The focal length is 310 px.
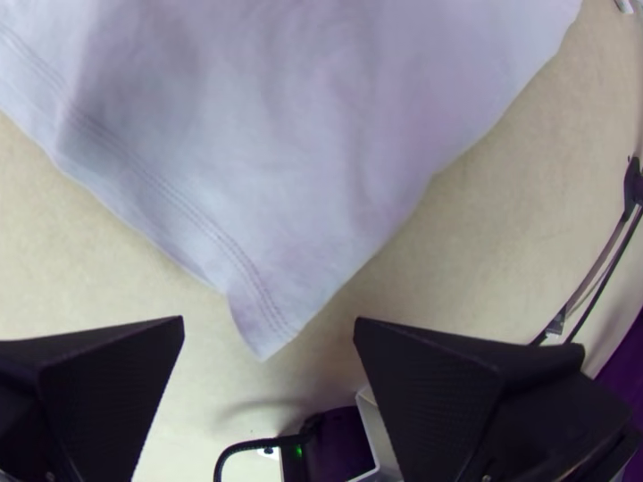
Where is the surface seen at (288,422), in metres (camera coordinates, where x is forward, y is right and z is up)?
(0.179, -0.017, -0.120)

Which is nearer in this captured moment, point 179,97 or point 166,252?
point 179,97

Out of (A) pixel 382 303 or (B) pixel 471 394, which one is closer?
(B) pixel 471 394

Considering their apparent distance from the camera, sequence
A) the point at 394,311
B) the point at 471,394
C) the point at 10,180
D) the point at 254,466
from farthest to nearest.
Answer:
the point at 254,466, the point at 394,311, the point at 10,180, the point at 471,394

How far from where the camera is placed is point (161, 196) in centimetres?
10.6

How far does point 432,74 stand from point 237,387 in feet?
0.605

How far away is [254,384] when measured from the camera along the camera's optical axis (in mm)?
157

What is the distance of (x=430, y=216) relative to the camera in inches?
5.37

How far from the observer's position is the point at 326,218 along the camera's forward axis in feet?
0.412

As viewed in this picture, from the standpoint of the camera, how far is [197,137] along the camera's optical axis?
101 mm

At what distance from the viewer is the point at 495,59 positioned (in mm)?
112

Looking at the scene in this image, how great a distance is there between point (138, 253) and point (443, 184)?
0.137 m

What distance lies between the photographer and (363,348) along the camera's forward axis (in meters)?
0.106

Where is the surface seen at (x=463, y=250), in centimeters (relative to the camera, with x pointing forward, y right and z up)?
(14.9, 7.5, -0.5)

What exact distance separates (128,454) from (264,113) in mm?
119

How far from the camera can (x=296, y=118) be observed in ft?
0.351

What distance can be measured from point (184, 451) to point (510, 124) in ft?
0.983

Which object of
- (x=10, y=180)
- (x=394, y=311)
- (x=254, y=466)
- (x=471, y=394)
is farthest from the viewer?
(x=254, y=466)

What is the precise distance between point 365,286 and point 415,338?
0.069 m

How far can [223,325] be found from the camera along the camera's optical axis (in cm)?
13.6

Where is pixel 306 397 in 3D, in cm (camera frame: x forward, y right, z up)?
(17.0, -0.6, -9.5)

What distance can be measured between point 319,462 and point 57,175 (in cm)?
19.8

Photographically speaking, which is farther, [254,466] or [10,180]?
[254,466]
